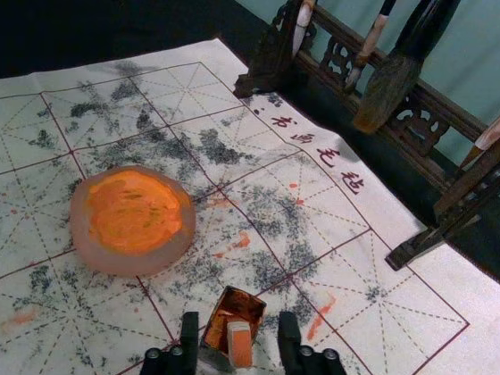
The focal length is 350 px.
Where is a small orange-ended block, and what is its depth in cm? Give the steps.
Location: (239, 347)
Edges: (227, 342), (250, 341)
Span in pixels = sqrt((250 - 227)^2 + (342 - 341)^2) = 23 px
Physical span: about 1.1 cm
Distance = focal length * physical span / span in pixels = 350 * 1.1 / 23 = 16.7 cm
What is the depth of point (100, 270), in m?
0.247
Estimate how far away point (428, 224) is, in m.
0.319
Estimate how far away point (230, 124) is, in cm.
37.5
